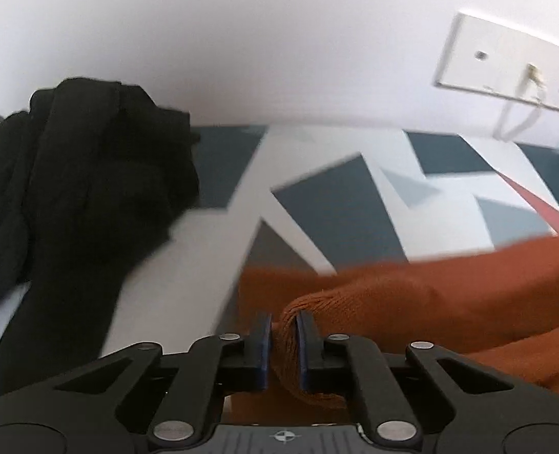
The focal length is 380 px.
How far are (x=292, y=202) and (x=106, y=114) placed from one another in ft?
0.580

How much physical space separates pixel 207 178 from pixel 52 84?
202mm

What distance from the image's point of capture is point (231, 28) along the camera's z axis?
1.064 ft

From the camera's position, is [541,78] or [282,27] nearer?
[282,27]

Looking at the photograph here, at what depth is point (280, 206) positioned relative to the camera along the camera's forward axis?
33.6 centimetres

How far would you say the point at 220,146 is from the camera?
37.8cm

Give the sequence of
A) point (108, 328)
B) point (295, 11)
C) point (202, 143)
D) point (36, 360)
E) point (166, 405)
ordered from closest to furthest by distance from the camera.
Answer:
point (166, 405), point (36, 360), point (108, 328), point (295, 11), point (202, 143)

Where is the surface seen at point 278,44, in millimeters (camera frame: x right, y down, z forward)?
(-1, -179, 344)

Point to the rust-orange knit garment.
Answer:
[488,298]

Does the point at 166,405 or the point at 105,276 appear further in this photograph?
the point at 105,276

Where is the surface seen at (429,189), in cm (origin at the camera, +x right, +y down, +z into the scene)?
(15.4, -3.9, 37.1)

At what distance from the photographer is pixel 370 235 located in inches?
12.78

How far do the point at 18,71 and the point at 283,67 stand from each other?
0.932ft

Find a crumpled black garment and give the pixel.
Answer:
(78, 177)

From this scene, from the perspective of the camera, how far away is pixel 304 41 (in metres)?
0.343

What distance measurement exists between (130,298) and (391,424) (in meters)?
0.243

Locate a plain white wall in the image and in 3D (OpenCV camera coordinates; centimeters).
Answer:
(231, 16), at (-4.5, -19.6, 31.5)

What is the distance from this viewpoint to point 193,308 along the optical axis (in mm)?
266

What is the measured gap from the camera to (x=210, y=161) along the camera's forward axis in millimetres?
362

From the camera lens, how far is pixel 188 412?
2.56 inches
